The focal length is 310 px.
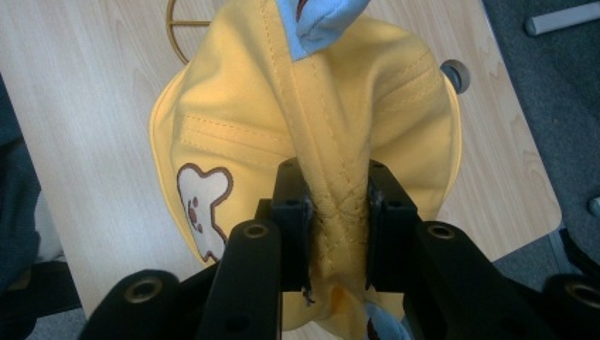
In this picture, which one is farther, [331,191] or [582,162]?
[582,162]

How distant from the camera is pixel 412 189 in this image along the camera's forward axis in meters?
0.160

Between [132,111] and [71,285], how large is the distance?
0.294 m

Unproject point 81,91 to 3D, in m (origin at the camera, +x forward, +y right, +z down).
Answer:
(0.332, -0.237, -0.085)

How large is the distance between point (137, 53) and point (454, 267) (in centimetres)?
38.8

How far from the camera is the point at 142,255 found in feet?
1.083

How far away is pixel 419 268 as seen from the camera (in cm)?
7.2

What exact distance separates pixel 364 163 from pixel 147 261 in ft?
1.042

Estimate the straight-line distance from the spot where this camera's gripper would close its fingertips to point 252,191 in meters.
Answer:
0.027

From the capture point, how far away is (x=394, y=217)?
3.04 inches

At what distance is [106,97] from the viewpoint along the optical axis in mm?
336

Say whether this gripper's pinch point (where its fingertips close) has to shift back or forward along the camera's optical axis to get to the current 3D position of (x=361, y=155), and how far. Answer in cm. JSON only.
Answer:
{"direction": "back", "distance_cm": 2.2}

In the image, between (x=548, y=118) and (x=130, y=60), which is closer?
(x=130, y=60)

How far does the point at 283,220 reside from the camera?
77 mm

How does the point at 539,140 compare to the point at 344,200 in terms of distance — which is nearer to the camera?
the point at 344,200

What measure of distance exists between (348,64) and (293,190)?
0.055 meters

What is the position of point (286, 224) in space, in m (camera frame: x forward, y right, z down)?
(0.078, -0.003, 0.014)

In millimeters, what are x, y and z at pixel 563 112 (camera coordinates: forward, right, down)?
(1215, 1053, -227)

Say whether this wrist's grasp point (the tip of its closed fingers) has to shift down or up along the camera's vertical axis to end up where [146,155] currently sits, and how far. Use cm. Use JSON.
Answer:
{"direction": "up", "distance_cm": 2.3}

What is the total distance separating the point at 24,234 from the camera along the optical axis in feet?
1.162

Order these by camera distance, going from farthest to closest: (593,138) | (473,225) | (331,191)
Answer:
(593,138) > (473,225) > (331,191)

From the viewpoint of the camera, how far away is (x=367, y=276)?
0.288 ft

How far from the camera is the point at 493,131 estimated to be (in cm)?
42.8

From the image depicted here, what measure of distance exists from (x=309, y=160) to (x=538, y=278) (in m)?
1.471

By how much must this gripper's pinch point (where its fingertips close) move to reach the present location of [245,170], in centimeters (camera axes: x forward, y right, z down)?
(0.8, -3.0, -0.6)

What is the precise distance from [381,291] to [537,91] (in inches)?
58.24

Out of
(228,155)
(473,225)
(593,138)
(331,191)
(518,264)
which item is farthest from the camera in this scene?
(593,138)
